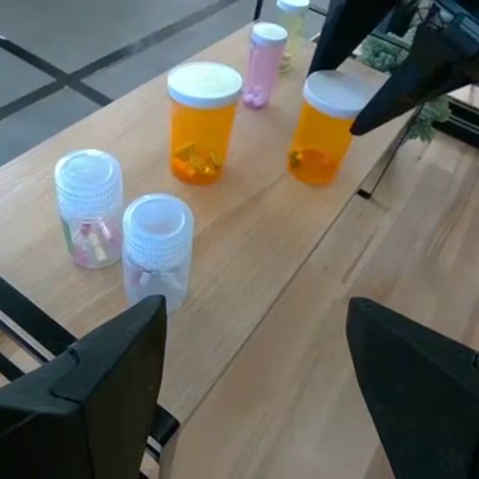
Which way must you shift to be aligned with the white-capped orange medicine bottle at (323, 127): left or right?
Right, I think.
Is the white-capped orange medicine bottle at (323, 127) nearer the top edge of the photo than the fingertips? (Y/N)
Y.
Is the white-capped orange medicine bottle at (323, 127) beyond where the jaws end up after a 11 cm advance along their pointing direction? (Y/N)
Y
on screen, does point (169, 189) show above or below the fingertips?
In the picture, point (169, 189) is above the fingertips.
